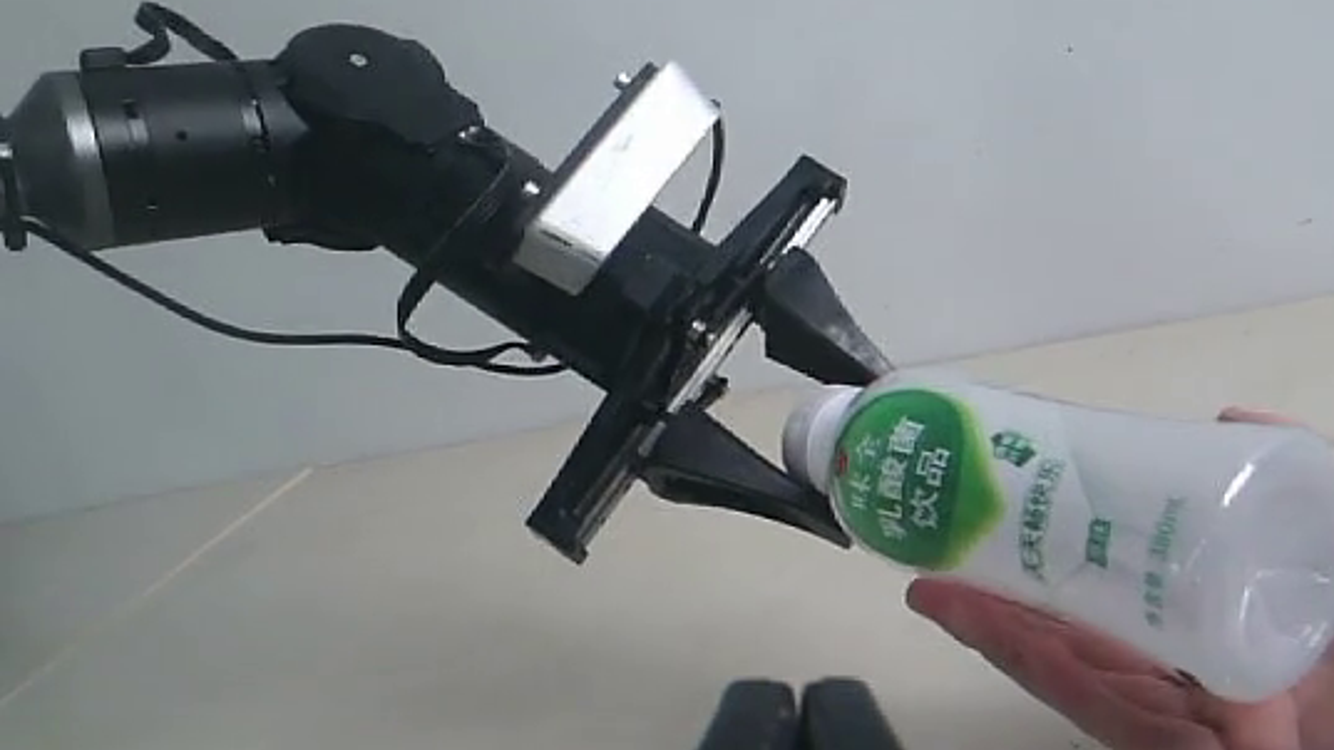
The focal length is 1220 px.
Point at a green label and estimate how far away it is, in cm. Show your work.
Position in the image: (912, 483)
Edge pixels: (884, 396), (944, 570)
Apparent span = √((944 - 884)² + (570 - 396)²) = 184 px
Physical span ≈ 4.7 cm
Distance from the camera = focal length × physical span / apparent span = 1220 × 4.7 / 184 = 31.2 cm
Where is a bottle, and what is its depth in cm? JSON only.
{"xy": [1201, 540], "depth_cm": 24.5}
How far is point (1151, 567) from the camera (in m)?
0.251
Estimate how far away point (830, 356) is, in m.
0.389
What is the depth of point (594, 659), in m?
0.612
